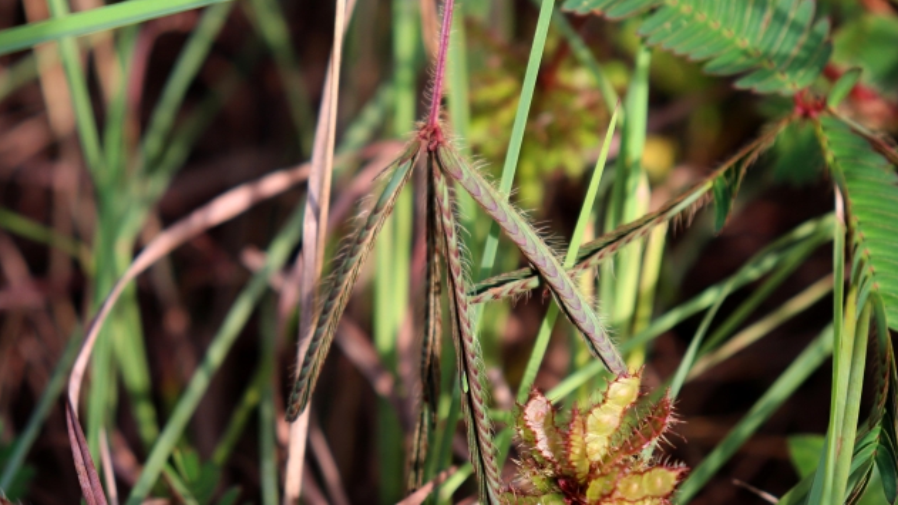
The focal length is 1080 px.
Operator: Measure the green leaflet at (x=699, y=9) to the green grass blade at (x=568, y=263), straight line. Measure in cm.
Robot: Around 4.5 cm, point to point.
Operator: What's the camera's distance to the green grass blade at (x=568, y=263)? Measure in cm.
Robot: Roughly 12.7 cm.
